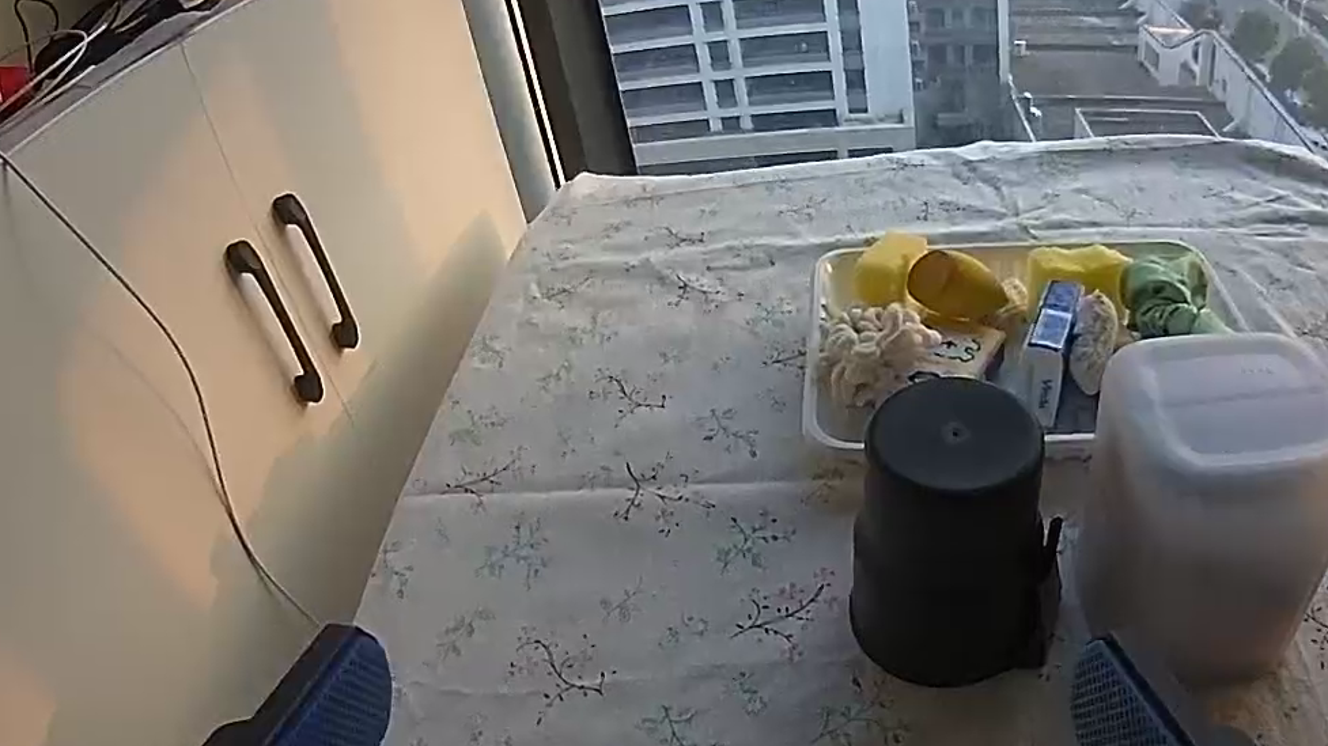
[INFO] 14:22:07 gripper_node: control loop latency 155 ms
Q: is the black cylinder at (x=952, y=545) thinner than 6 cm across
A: No
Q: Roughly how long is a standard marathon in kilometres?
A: About 42 kilometres
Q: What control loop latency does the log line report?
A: The log line reports a control loop latency of 155 ms.
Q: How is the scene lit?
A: It is lit by soft daylight, with warm light and shadows falling on the cabinet doors.
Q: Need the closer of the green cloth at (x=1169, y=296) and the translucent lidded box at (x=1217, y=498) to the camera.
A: The translucent lidded box
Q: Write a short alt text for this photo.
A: A gripper reaches over a table by a window, where assorted items sit on a patterned white cloth.
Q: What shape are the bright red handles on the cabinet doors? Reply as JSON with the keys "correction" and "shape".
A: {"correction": "The handles are dark, not bright red", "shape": "long bars"}
